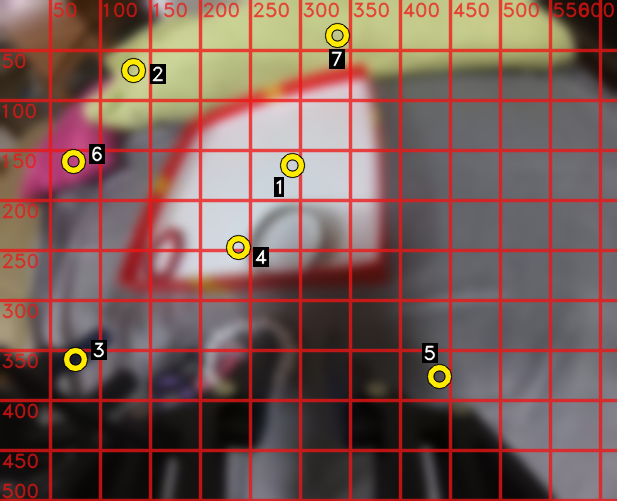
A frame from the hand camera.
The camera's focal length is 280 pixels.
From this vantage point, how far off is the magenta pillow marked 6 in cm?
Approx. 45.0 centimetres.

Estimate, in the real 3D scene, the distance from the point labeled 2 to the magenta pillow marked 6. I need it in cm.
Approx. 28.8 centimetres.

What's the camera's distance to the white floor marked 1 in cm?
Approx. 25.0 centimetres.

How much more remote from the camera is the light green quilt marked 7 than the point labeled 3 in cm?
Approx. 11.4 centimetres.

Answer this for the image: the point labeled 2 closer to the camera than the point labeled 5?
No.

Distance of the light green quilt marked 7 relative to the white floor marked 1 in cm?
Approx. 19.1 centimetres.

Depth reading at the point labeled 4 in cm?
Approx. 22.6 centimetres.

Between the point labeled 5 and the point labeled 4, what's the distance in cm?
Approx. 17.9 centimetres.

